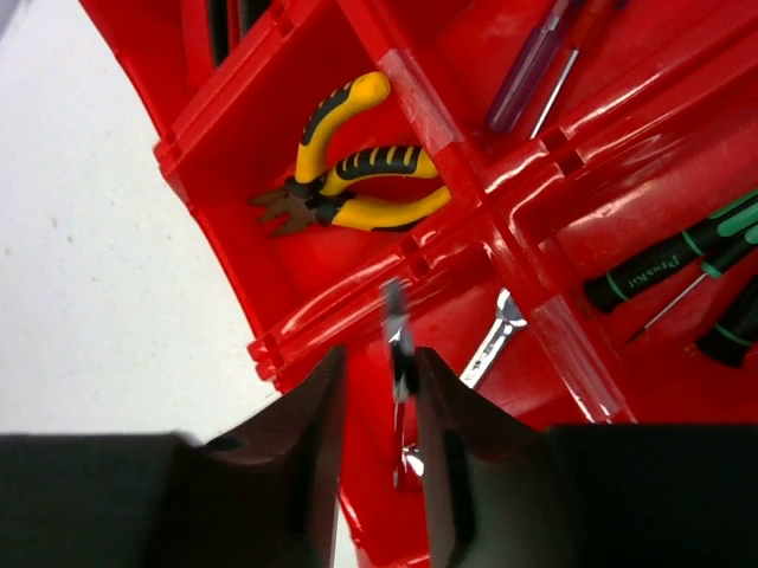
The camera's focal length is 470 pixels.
Looking through the camera, the silver wrench near (399, 343) is about 0.144 m away.
In the left-right direction, the silver wrench near (399, 343) is displaced from the claw by 0.007 m to the right.
